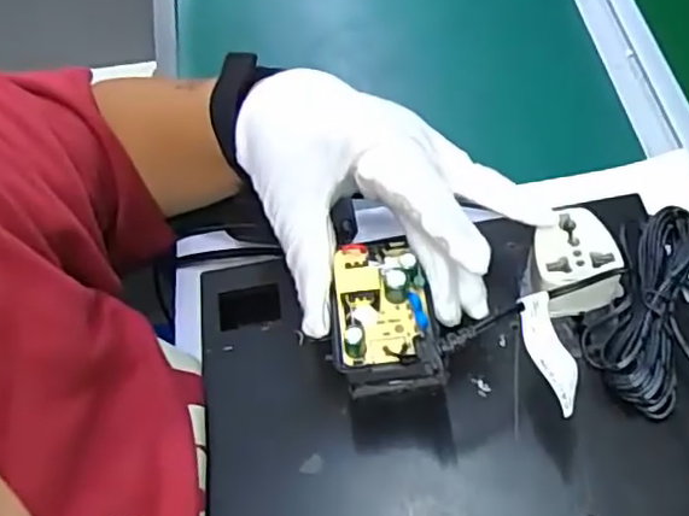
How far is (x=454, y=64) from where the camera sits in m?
0.54

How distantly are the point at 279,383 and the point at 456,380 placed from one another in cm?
8.2

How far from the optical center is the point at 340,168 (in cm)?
29.5

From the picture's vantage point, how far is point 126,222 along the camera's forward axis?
0.40 meters

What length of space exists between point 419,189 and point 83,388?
0.500ft

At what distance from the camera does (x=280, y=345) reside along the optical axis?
0.35m

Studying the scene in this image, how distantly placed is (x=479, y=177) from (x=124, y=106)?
205 mm

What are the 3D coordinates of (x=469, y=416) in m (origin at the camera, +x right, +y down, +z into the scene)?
(0.055, 0.070, 0.316)

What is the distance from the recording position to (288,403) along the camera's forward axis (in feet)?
1.09

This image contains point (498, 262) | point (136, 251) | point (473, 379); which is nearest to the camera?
point (473, 379)

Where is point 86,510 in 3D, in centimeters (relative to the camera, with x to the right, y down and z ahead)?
(-9.5, 9.3, 27.2)

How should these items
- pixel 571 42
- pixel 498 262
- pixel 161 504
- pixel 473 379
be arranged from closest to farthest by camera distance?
1. pixel 161 504
2. pixel 473 379
3. pixel 498 262
4. pixel 571 42

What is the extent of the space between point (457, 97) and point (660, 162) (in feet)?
0.51

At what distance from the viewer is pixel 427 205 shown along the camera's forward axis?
27.4 centimetres

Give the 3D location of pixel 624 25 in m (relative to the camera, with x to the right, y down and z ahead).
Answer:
(0.206, -0.171, 0.521)

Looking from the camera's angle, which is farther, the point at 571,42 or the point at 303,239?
the point at 571,42

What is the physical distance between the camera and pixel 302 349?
1.135 ft

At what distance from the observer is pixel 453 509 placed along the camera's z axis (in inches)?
11.71

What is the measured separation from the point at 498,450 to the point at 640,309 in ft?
0.28

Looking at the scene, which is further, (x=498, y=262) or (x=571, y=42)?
(x=571, y=42)

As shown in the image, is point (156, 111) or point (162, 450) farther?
point (156, 111)

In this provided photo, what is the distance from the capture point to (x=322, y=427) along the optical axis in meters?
0.32

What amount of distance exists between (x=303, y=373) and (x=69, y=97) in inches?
7.57
